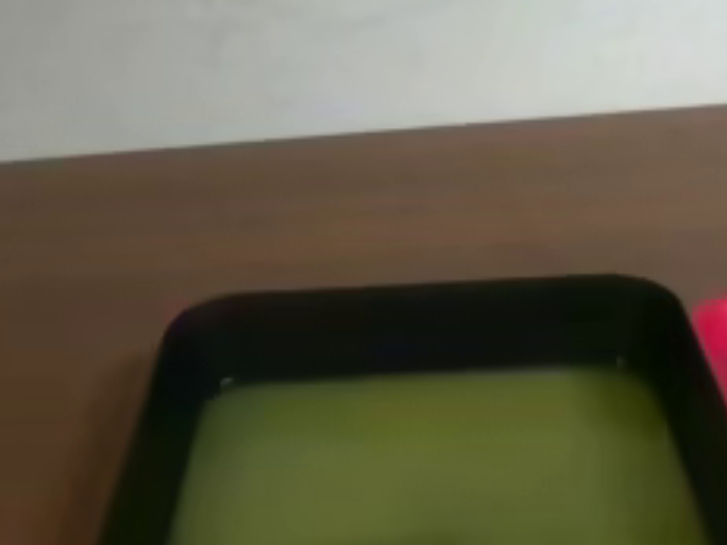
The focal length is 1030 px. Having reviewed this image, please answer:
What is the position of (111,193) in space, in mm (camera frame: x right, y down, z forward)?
(-140, -44, 572)

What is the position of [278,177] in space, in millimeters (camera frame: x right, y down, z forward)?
(-47, -53, 570)

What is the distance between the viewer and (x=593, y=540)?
0.318 metres

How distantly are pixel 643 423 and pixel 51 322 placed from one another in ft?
0.858

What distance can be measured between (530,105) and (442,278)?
0.186 m

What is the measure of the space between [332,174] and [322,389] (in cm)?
19.8

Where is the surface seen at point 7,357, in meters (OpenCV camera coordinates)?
(-0.153, 0.036, 0.440)

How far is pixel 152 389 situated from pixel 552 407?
0.472 feet

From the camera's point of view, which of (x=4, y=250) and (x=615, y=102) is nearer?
(x=4, y=250)

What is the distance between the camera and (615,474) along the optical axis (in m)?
0.342

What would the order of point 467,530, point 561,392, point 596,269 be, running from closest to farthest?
point 467,530, point 561,392, point 596,269

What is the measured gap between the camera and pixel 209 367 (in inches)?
15.69

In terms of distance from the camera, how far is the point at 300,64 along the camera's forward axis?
1.956 feet

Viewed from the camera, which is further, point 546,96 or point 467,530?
point 546,96

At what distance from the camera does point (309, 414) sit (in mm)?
384

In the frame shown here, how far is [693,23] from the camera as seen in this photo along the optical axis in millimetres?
582

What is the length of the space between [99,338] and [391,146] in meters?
0.223

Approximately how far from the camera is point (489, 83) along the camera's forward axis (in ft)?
1.973

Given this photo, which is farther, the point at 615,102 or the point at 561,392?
the point at 615,102

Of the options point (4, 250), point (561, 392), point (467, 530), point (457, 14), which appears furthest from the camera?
point (457, 14)

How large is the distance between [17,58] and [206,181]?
0.137 meters

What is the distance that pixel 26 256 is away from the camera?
0.518 meters

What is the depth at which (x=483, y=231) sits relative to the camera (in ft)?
1.642
